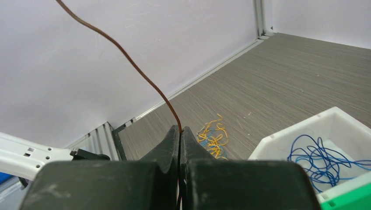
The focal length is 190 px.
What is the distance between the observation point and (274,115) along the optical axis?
455 mm

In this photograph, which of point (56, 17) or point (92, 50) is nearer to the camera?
point (56, 17)

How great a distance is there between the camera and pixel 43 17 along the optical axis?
0.475 meters

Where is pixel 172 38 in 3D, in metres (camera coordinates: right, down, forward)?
(-0.037, -0.239, 0.655)

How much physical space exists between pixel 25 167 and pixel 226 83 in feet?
1.728

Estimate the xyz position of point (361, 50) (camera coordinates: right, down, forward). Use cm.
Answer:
(48.3, -15.5, 50.8)

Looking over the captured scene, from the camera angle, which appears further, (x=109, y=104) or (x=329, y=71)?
(x=109, y=104)

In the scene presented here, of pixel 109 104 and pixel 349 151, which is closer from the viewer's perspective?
pixel 349 151

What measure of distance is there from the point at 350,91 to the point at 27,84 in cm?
82.4

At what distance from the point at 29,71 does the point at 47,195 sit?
635mm

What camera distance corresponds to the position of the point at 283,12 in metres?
0.683

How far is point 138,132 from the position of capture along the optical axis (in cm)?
58.6

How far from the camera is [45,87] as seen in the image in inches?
21.56

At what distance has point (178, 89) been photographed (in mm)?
743

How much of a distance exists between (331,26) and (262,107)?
359mm

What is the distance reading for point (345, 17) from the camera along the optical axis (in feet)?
1.726

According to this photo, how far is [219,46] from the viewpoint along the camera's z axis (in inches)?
29.99
